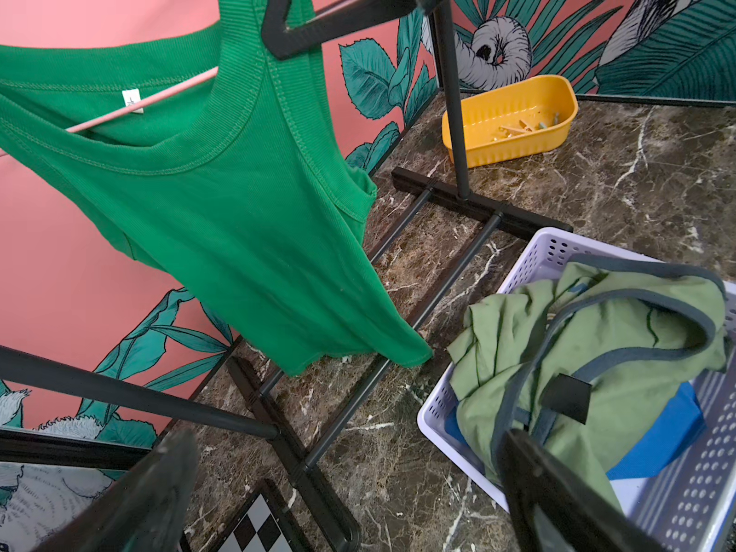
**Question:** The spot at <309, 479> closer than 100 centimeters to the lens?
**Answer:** Yes.

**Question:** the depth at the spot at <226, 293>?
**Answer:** 36.2 centimeters.

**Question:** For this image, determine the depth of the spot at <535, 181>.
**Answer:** 63.9 centimeters.

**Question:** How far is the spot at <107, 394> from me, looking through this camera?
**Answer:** 29.4 centimeters.

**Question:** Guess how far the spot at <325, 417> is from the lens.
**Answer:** 55.0 centimeters.

